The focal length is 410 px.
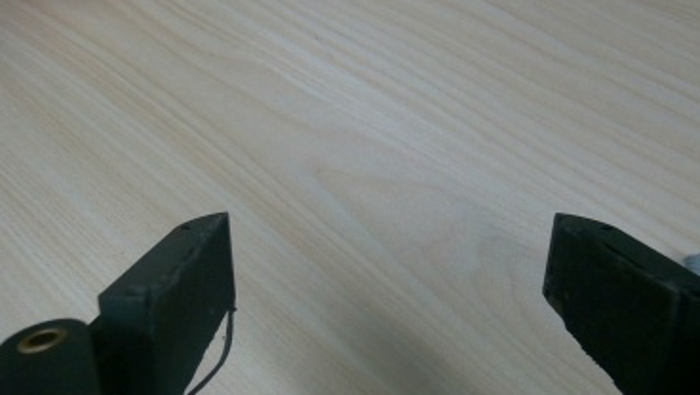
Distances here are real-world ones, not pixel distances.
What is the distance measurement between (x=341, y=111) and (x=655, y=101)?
14.2cm

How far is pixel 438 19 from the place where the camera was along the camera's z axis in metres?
0.210

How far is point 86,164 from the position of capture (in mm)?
189

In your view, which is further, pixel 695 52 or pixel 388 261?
pixel 695 52

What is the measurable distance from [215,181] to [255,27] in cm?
8.7

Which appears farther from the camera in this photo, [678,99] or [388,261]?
[678,99]

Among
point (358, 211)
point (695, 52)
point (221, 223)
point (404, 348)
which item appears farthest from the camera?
point (695, 52)

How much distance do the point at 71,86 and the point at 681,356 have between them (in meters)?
0.252

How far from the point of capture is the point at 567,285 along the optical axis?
0.288 ft

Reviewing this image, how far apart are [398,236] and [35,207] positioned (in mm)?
160

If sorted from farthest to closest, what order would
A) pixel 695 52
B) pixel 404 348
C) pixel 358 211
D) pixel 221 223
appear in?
pixel 695 52 → pixel 358 211 → pixel 404 348 → pixel 221 223

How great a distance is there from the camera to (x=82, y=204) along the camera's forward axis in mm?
182

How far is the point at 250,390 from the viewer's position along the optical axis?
0.150 metres

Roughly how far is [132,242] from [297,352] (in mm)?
85

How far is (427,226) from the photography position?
16.9 cm

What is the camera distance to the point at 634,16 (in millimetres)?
205

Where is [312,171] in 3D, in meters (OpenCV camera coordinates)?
(-0.016, -0.011, 0.182)

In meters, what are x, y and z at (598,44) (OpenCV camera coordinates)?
(0.120, -0.074, 0.199)

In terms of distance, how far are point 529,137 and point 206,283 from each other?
0.153 m

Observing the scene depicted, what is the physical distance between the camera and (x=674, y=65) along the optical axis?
0.192m

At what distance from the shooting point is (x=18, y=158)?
0.192 meters

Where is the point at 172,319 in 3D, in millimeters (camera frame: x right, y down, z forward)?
(-30, 21, 70)
